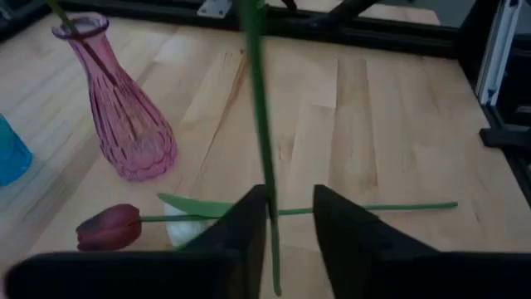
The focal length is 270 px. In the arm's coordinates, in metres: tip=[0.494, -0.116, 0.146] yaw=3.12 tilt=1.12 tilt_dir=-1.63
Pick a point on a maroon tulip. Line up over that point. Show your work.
Maroon tulip: pixel (109, 227)
Where the gripper would land: (269, 298)
Offset right in the picture ≈ -0.123 m
Offset up in the picture ≈ 0.037 m
Picture right, in the arm's axes = (cos(yaw), sin(yaw)) = (cos(3.12), sin(3.12)) = (-1.000, 0.022)
Picture up, in the arm's axes = (-sin(yaw), cos(yaw)) = (-0.022, -1.000)
Move = offset right × picture right + offset up × picture up = -0.123 × (-1.000, 0.022) + 0.037 × (-0.022, -1.000) = (0.122, -0.040) m
Goal = tip + move = (0.494, -0.116) + (0.122, -0.040) = (0.616, -0.156) m
Length of the move = √(0.122² + (-0.040)²) = 0.128 m
Already lined up (within 0.02 m)? 0.128 ≥ 0.02, so no
